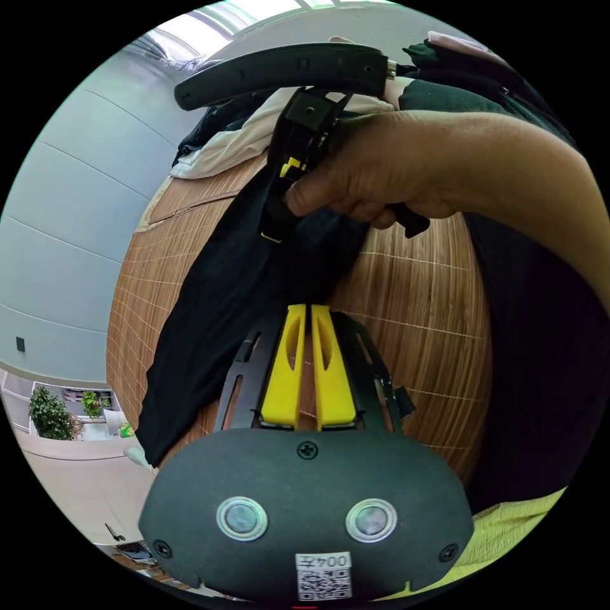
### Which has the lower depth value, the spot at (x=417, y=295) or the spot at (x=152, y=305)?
the spot at (x=417, y=295)

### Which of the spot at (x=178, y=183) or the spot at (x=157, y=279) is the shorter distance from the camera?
the spot at (x=157, y=279)

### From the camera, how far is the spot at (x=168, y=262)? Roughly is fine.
approx. 0.47 m

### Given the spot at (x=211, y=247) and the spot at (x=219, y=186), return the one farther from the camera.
the spot at (x=219, y=186)

